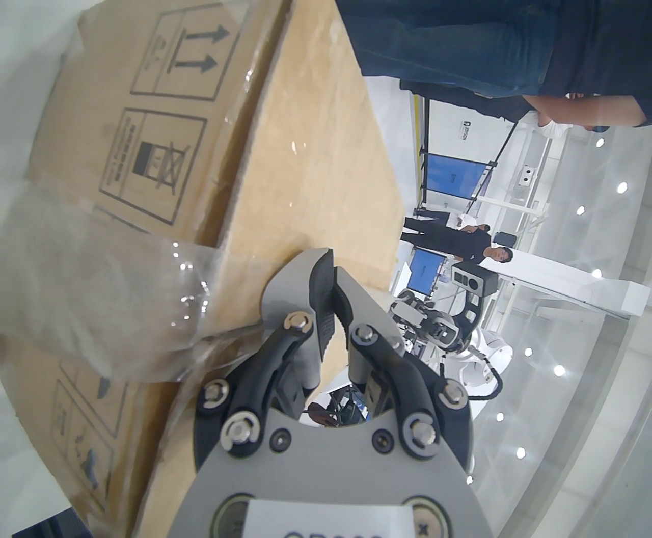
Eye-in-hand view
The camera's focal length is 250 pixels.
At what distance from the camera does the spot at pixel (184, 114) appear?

7 cm

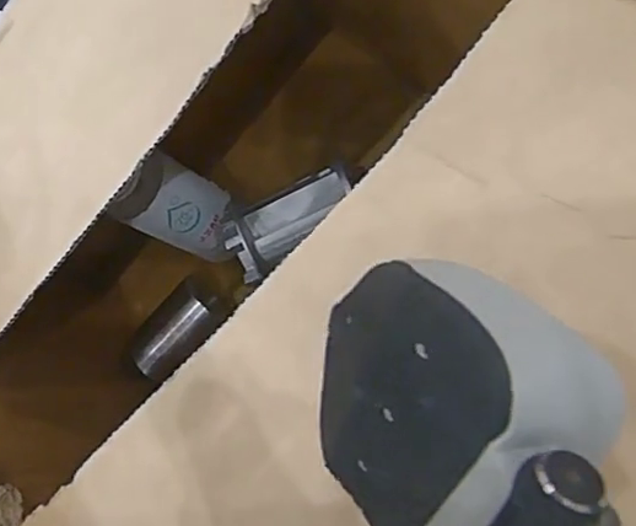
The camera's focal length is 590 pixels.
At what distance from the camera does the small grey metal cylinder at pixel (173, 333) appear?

31 cm

